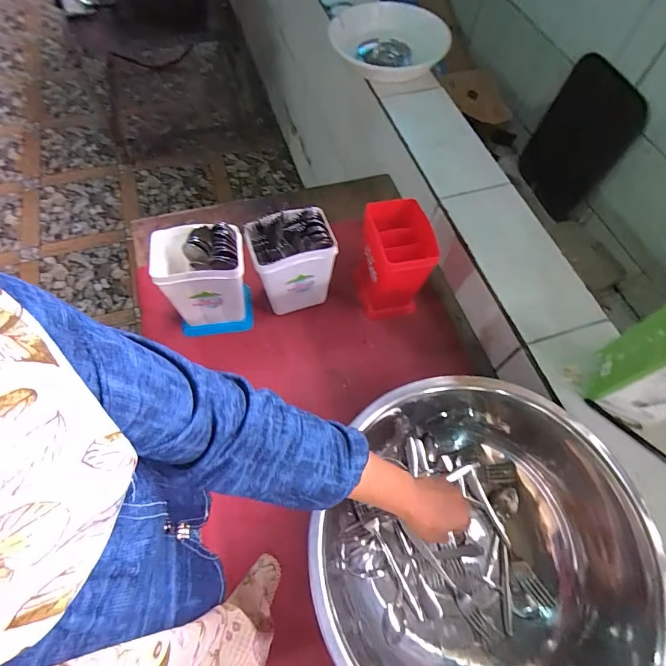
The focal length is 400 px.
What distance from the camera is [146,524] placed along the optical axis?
255 mm

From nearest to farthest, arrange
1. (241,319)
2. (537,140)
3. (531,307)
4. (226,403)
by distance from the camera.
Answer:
(226,403)
(531,307)
(241,319)
(537,140)

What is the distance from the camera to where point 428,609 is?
515 mm

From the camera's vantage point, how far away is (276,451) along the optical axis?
0.34 meters

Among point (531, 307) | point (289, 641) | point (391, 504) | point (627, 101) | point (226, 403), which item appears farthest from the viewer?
point (627, 101)

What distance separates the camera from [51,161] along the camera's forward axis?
1.66m

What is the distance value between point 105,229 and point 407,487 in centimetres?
159.6

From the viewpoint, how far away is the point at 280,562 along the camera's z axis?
540 millimetres

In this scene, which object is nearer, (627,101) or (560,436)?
(560,436)

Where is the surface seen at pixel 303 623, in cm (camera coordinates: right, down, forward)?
(-3.7, 37.0, 50.6)

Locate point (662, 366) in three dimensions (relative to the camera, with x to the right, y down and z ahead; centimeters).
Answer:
(35.6, 3.6, 43.1)

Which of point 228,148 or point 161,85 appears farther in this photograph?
point 161,85

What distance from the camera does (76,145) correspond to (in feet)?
5.73

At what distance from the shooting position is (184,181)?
167.6cm

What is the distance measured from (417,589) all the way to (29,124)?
226.8 centimetres

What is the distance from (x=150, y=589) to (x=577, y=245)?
1836 mm

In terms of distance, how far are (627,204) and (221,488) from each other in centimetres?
167.6

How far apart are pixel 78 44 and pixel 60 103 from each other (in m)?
0.62

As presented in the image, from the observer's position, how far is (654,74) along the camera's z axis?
1.33 meters

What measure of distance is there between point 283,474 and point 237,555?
0.28 meters

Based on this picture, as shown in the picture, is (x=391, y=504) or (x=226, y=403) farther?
(x=391, y=504)

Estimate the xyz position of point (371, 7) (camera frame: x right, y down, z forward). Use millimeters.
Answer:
(85, -714, 872)

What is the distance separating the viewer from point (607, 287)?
4.985 feet
